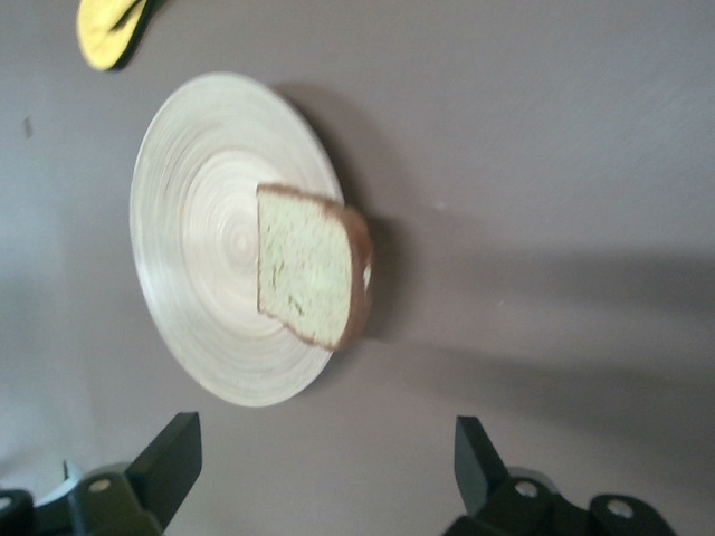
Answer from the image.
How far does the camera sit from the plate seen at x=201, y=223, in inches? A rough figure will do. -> 17
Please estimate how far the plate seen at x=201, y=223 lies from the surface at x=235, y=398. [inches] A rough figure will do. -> 7
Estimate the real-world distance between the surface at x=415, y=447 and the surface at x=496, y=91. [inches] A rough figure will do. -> 11
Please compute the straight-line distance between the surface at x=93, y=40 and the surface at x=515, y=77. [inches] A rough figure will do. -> 20
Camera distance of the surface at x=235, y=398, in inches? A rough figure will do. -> 16
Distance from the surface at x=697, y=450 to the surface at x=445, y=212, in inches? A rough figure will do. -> 8
